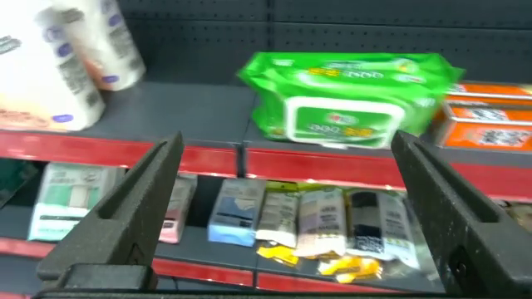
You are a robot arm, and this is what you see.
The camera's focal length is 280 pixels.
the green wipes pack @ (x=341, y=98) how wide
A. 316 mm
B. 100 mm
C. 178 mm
B.
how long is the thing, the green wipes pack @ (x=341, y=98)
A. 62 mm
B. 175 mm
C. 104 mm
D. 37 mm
B.
